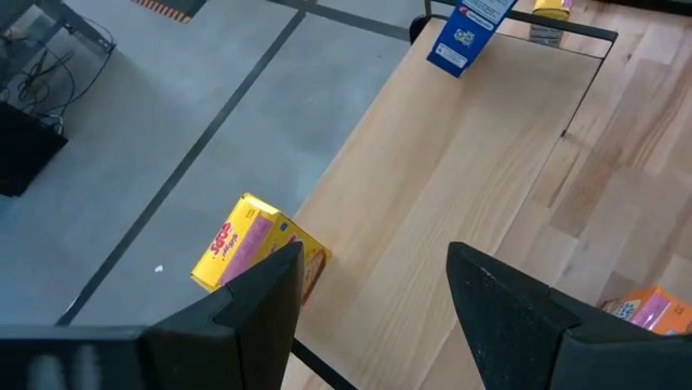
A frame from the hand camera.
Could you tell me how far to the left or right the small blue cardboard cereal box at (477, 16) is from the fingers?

About 113 mm right.

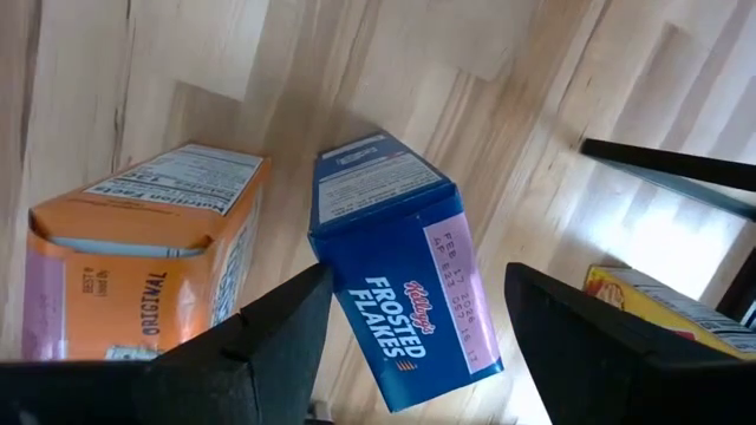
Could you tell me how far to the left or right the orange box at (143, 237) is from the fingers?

About 68 mm left.

